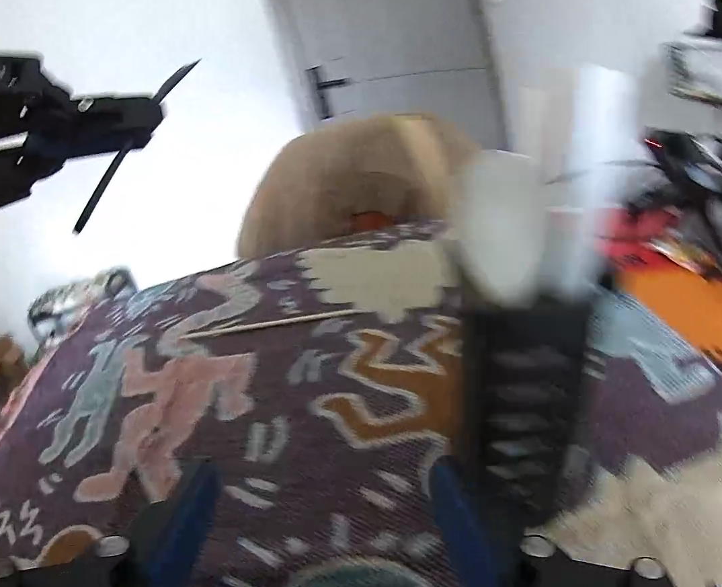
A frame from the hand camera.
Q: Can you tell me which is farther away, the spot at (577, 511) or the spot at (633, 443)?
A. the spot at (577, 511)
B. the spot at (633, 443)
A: B
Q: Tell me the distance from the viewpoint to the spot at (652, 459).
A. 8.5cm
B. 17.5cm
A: B
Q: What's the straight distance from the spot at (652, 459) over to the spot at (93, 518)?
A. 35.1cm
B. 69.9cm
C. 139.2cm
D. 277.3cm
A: A
